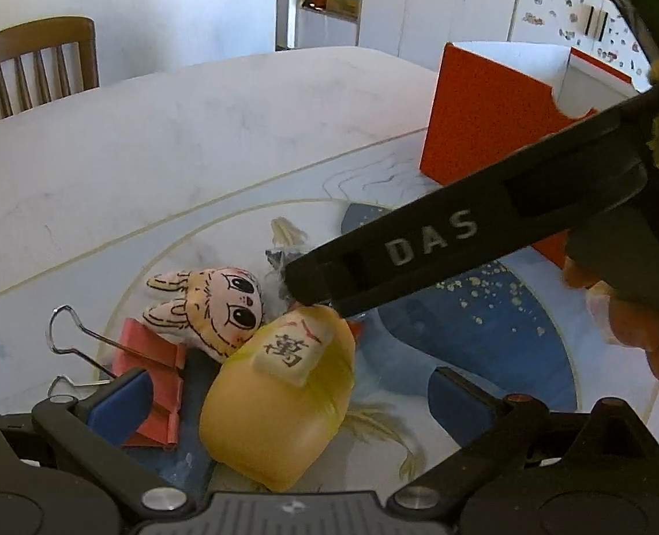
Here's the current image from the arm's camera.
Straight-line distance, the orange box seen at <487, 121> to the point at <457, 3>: 2106 mm.
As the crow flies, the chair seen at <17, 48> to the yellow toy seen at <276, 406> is 1074 mm.
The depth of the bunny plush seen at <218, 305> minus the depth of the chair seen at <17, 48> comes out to -534 mm.
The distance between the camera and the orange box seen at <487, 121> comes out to 276 mm.
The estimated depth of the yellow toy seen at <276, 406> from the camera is 123 mm.
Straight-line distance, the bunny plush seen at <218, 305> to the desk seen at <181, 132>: 235 mm.
